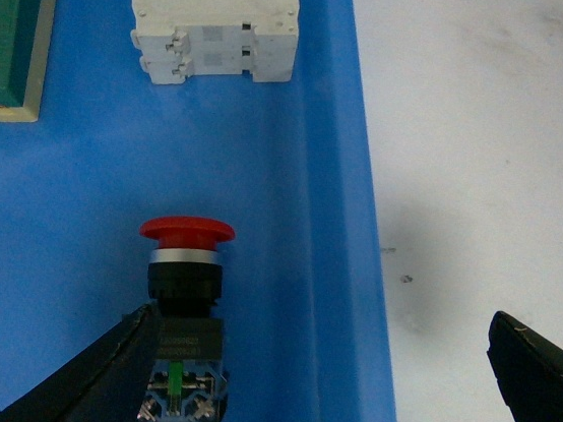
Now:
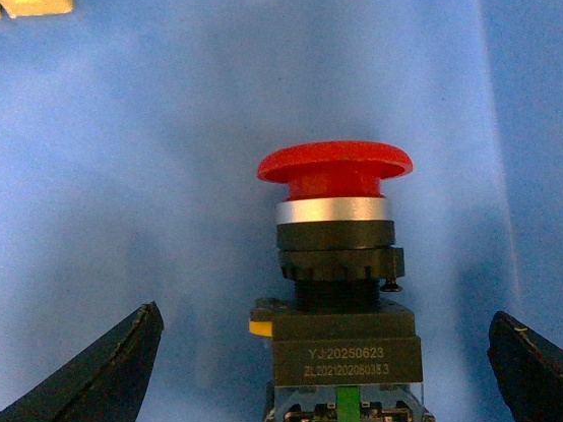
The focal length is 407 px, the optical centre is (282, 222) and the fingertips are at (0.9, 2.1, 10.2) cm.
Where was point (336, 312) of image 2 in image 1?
[177, 317]
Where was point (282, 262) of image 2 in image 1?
[149, 286]
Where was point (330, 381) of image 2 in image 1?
[165, 357]
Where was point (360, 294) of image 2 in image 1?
[194, 307]
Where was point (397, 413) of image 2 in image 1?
[205, 380]
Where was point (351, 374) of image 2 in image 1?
[177, 353]
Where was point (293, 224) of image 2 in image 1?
[158, 263]
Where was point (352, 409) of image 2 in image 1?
[177, 376]
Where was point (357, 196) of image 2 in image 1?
[198, 249]
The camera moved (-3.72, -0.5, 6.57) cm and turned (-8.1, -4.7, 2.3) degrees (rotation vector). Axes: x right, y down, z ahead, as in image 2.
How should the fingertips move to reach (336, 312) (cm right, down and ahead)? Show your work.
In image 1: (177, 317)
Lens distortion: small
With the camera's turn undone = (177, 317) rotated by (8.1, 4.7, -2.3) degrees = (217, 260)
Parallax in x = 217 − 336 = -119 px
Pixels from centre = 217 − 282 = -65 px
Depth = (focal length × move right − pixels from centre × move ahead) / parallax = (407 × (-3.72) − (-65) × 6.57) / (-119) = (-1514.04 − (-427.05)) / (-119) = -1086.99 / (-119) = 9.1 cm
Right of the camera = (x − centre x) × depth / focal length = (336 − 282) × 9.1 / 407 = 1.2 cm
Down from the camera = (y − centre y) × depth / focal length = (312 − 222) × 9.1 / 407 = 2.0 cm
Offset = (right, down, depth) − fingertips = (1.2, 2.0, 9.1) − (0.9, 2.1, 10.2) = (0.3, -0.1, -1.1) cm
Between the fingers? yes
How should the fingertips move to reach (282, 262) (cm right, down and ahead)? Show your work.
In image 1: (149, 286)
Lens distortion: small
With the camera's turn undone = (149, 286) rotated by (8.1, 4.7, -2.3) degrees = (188, 232)
Parallax in x = 188 − 282 = -94 px
Pixels from centre = 188 − 282 = -94 px
Depth = (focal length × move right − pixels from centre × move ahead) / parallax = (407 × (-3.72) − (-94) × 6.57) / (-94) = (-1514.04 − (-617.58)) / (-94) = -896.46 / (-94) = 9.5 cm
Right of the camera = (x − centre x) × depth / focal length = (282 − 282) × 9.5 / 407 = 0.0 cm
Down from the camera = (y − centre y) × depth / focal length = (262 − 222) × 9.5 / 407 = 0.9 cm
Offset = (right, down, depth) − fingertips = (0.0, 0.9, 9.5) − (0.9, 2.1, 10.2) = (-0.9, -1.2, -0.7) cm
Between the fingers? maybe
